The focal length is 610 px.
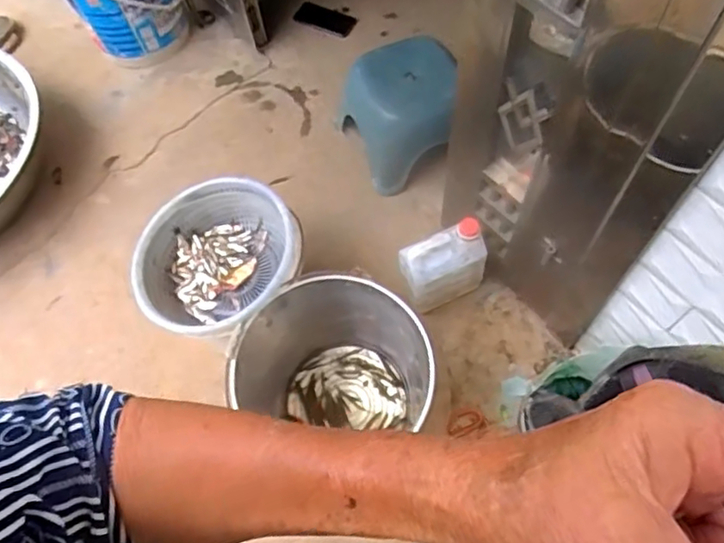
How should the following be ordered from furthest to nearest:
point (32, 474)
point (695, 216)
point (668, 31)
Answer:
point (695, 216) → point (668, 31) → point (32, 474)

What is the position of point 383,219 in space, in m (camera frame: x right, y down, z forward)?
(0.051, -0.124, 1.437)

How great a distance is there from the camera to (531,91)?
864mm

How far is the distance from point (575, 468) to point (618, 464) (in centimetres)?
1.2

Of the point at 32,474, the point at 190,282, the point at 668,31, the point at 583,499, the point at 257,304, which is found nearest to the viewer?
the point at 583,499

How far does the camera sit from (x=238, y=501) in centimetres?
24.9

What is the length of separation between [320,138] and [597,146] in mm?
812

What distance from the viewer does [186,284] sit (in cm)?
115.3

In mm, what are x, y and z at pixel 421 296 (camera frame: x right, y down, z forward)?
(118, 50, 1206)

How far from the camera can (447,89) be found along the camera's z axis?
127.2 cm

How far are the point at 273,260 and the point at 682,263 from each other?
2.273 feet

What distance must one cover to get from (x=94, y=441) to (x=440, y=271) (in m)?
0.925

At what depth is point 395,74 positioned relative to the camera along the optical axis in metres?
1.321

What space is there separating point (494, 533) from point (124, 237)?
1326 mm

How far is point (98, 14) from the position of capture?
1.444 metres

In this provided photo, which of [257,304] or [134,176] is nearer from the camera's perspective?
[257,304]

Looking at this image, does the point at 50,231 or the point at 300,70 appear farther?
the point at 300,70

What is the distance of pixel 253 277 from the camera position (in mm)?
1153

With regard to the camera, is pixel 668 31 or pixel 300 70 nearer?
pixel 668 31

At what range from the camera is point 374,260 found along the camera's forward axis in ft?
4.755

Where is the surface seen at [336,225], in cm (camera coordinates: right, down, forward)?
(-6.2, -11.2, 146.5)

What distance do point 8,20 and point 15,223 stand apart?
2.019 ft

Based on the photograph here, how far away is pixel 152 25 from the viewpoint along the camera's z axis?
1.521m
